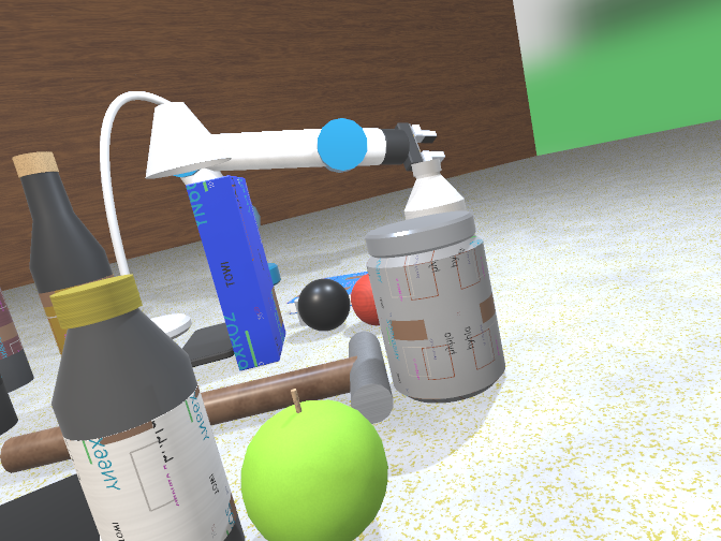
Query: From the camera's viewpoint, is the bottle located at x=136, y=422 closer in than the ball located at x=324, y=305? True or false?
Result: True.
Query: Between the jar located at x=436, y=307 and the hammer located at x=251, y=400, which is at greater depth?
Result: The hammer.
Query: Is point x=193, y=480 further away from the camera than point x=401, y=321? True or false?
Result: False.
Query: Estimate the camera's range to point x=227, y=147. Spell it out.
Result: Eighty-two centimetres.
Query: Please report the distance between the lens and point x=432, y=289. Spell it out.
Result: Twenty-nine centimetres.
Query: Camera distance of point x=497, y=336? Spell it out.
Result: Thirty-one centimetres.
